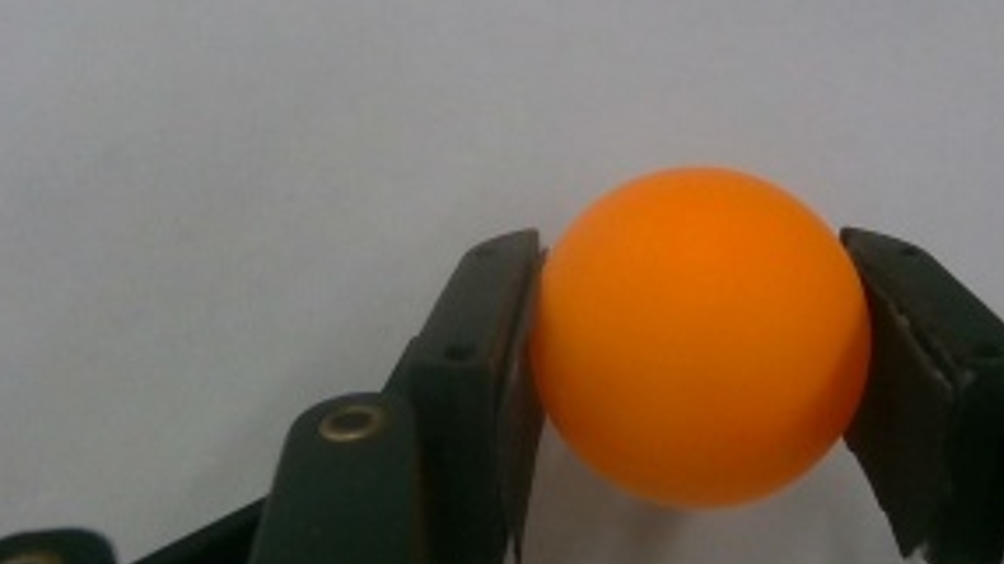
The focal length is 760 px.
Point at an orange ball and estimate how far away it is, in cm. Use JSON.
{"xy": [701, 345], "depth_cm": 6.6}
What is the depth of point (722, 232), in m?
0.069
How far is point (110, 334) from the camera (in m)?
0.119
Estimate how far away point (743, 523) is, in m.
0.120
